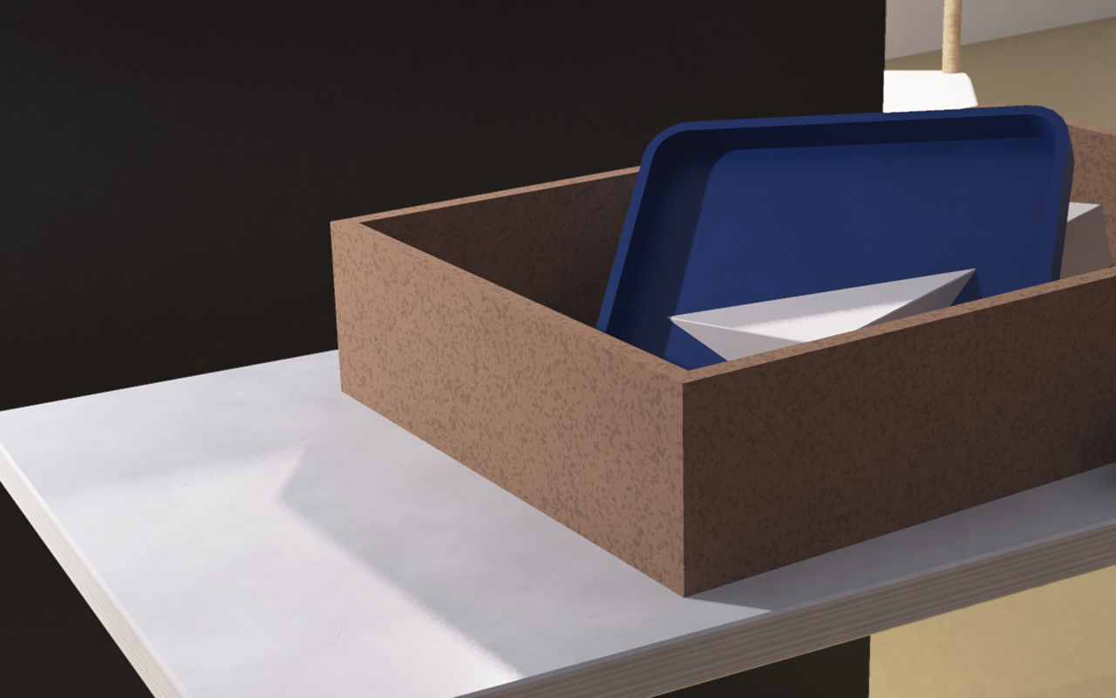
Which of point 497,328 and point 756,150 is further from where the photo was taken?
point 756,150

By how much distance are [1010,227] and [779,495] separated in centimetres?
31.9

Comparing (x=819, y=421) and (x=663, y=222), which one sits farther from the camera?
(x=663, y=222)

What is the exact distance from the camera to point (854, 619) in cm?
107.7

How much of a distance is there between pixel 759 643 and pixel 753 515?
2.78 inches

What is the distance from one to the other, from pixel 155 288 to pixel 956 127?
68.3cm

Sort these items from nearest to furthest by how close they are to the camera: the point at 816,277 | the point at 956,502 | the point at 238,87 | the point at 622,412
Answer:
the point at 622,412 → the point at 956,502 → the point at 816,277 → the point at 238,87

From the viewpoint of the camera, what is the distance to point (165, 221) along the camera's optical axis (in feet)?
5.44

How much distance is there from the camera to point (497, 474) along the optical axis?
1220 mm

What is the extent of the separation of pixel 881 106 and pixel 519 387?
89.6 centimetres

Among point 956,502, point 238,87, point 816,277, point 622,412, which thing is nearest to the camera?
point 622,412

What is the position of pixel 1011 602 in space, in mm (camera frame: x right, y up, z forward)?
(560, -313, 2504)

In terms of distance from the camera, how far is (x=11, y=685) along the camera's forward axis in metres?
1.71

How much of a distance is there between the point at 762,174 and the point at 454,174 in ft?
1.42

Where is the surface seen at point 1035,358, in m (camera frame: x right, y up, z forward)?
(0.275, -0.005, 1.169)

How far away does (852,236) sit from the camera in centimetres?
134.6

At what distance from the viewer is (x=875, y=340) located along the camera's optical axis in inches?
43.18

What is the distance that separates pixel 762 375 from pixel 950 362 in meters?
0.13

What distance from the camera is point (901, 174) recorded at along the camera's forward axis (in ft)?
4.47

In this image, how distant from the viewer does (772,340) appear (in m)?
1.27

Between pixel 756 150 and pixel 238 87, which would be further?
pixel 238 87

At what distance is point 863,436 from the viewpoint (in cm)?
111.0

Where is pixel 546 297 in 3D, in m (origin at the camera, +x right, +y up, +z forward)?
(-0.008, 0.036, 1.447)
